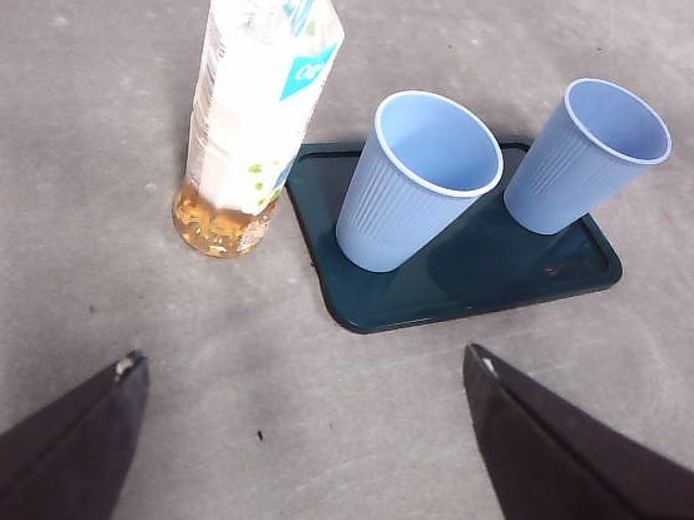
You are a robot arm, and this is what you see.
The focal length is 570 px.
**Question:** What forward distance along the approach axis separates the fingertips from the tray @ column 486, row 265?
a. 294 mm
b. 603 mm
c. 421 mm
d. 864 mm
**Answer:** a. 294 mm

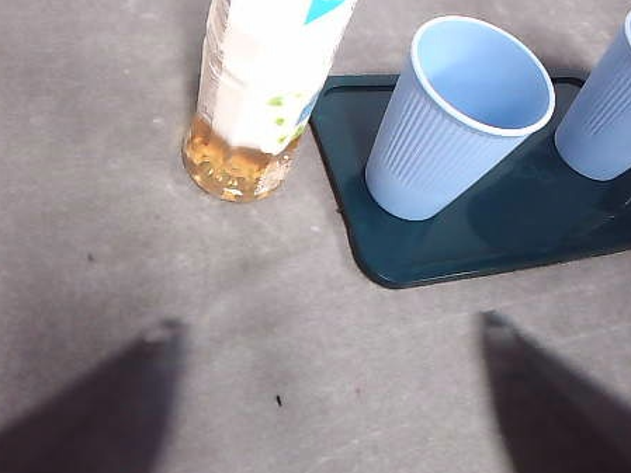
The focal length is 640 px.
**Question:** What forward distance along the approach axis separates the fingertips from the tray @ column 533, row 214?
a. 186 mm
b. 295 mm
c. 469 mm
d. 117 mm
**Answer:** b. 295 mm

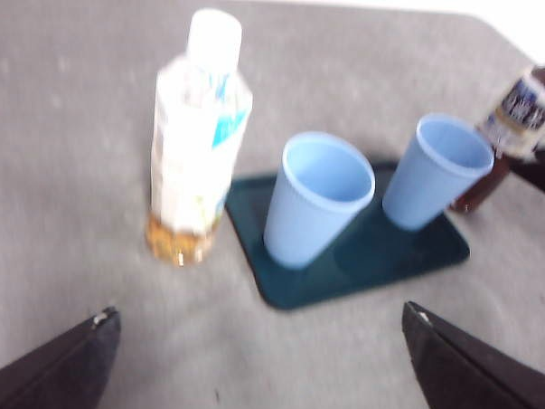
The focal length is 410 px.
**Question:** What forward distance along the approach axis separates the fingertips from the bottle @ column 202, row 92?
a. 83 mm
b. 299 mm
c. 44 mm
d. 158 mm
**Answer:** d. 158 mm

